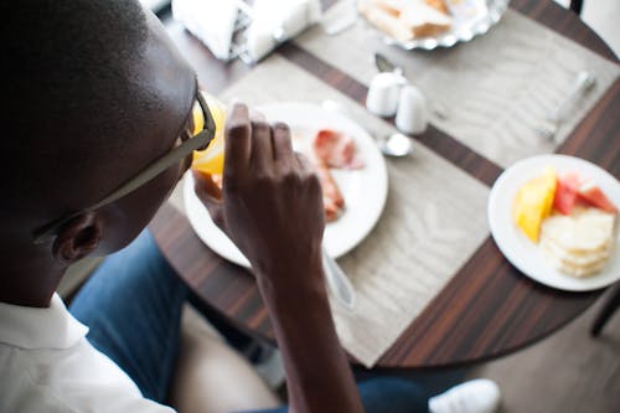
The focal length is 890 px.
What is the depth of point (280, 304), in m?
0.958
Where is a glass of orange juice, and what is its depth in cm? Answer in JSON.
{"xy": [217, 144], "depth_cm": 95.4}
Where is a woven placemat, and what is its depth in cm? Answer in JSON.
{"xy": [403, 226], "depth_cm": 111.6}
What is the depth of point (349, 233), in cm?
109.9
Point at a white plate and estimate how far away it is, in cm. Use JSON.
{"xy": [347, 181], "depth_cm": 115.6}
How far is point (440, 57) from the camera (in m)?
1.272
